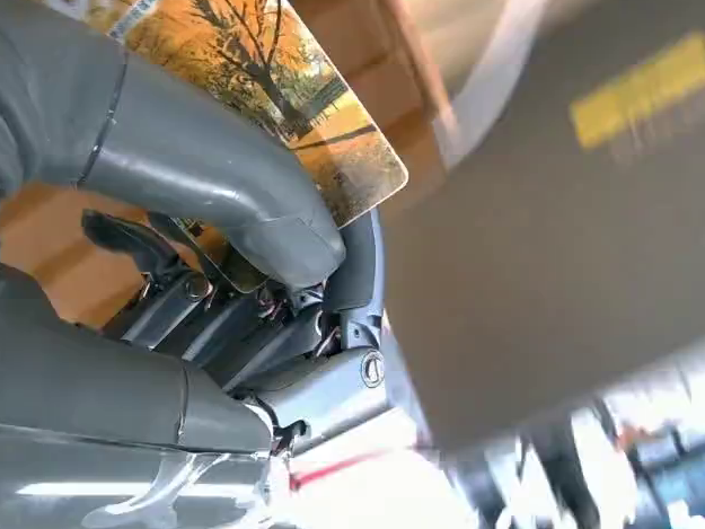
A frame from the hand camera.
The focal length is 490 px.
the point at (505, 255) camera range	0.259 meters
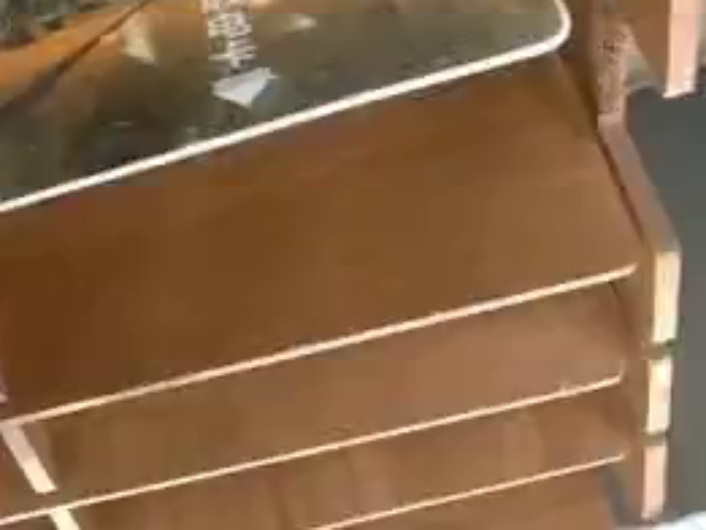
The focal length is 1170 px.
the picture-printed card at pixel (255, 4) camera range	0.107 meters
